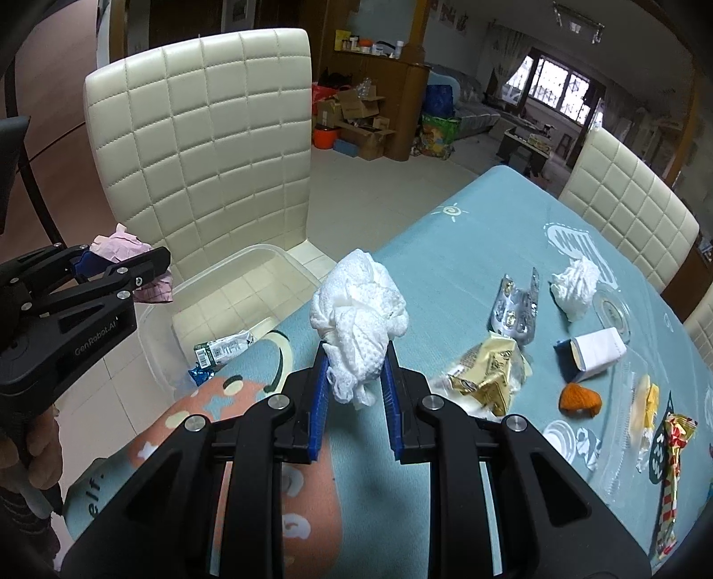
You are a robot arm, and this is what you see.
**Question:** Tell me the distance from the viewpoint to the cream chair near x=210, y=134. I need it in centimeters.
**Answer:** 33.9 centimeters.

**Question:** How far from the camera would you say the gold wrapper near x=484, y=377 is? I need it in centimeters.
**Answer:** 14.3 centimeters.

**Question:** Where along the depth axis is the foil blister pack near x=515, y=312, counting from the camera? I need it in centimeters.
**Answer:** 20.5 centimeters.

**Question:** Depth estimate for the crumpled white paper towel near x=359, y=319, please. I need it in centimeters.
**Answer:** 11.1 centimeters.

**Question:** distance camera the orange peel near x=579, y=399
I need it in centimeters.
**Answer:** 14.3 centimeters.

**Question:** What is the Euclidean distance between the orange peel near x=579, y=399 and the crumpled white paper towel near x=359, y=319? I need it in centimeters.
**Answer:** 18.5 centimeters.

